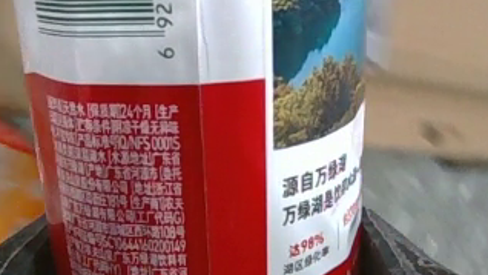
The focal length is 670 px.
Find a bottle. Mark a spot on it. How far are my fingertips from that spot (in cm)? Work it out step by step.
Where the fingertips would meet: pixel (224, 217), depth ≈ 14.9 cm
Bottle: pixel (197, 89), depth ≈ 8.9 cm
Forward = object depth − fingertip depth = 8.9 − 14.9 = -6.0 cm
Right of the fingertips ≈ -0.1 cm
Down from the fingertips ≈ -2.4 cm
Total distance = √(forward² + right² + down²) = √((-6.0)² + (-0.1)² + (-2.4)²) = 6.5 cm
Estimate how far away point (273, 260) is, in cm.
10.1
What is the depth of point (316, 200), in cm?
10.3
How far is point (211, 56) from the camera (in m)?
0.088
